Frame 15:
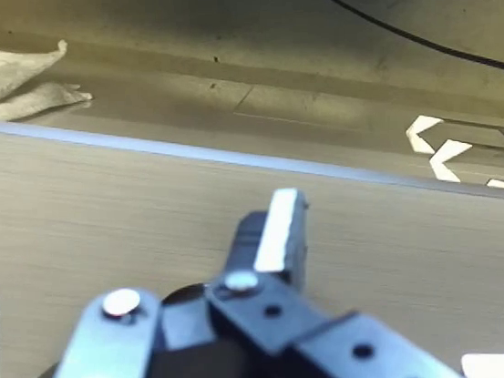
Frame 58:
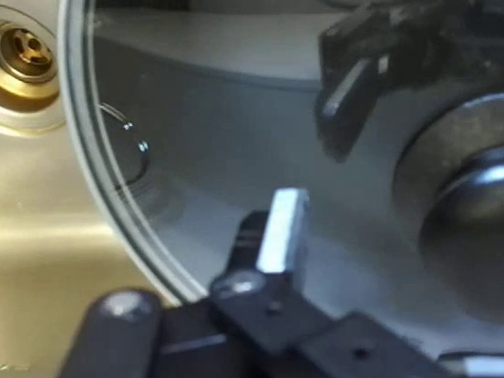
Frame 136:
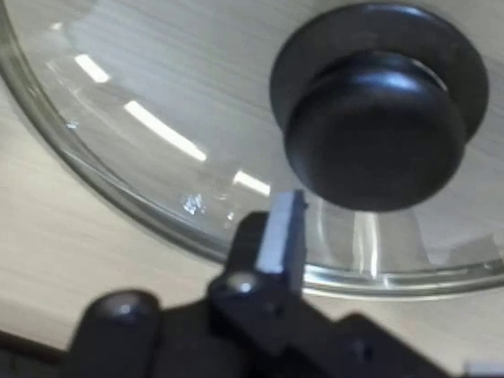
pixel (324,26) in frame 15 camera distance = 1.38 m.
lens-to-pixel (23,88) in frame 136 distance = 0.24 m.
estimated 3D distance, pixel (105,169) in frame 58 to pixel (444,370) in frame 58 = 0.16 m.
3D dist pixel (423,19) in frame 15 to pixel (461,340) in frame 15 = 0.95 m.
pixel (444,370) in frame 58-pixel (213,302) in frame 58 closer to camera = Pixel (444,370) in frame 58.
